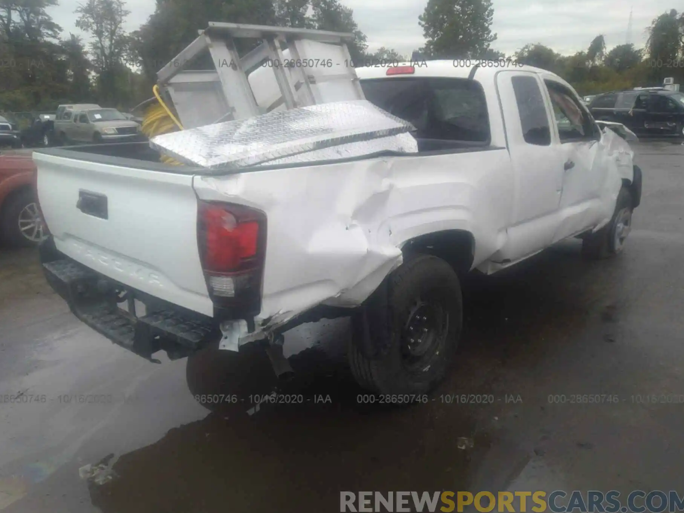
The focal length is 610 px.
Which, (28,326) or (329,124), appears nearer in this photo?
(329,124)

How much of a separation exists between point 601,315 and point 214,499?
3.39 m

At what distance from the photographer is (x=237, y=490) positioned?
288 cm

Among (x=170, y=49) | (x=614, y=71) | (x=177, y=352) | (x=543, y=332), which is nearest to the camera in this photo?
(x=177, y=352)

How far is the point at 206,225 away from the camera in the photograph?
97.5 inches

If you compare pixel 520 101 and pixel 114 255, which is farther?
pixel 520 101

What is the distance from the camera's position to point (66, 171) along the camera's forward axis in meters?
3.37

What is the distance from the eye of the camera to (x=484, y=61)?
437 centimetres

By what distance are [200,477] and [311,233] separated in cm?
135

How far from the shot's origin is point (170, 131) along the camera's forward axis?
4.24 meters

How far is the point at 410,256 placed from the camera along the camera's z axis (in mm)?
3386

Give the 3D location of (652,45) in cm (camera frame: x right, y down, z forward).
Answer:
(2156, -1467, 4197)

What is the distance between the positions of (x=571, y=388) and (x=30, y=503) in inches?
119

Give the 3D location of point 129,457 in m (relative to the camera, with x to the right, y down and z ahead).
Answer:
(-1.11, 1.04, 3.17)

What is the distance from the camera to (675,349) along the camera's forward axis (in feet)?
13.7

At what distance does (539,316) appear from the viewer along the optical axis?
4.85 metres

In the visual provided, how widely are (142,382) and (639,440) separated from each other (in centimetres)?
297

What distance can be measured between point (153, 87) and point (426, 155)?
229 centimetres

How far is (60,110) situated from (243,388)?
23.7m

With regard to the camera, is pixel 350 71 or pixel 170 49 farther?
pixel 170 49

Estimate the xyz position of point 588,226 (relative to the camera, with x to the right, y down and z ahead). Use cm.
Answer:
(218, -27, 535)

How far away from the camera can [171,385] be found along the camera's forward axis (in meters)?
3.92

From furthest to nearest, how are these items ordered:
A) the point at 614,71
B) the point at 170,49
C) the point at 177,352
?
the point at 614,71, the point at 170,49, the point at 177,352
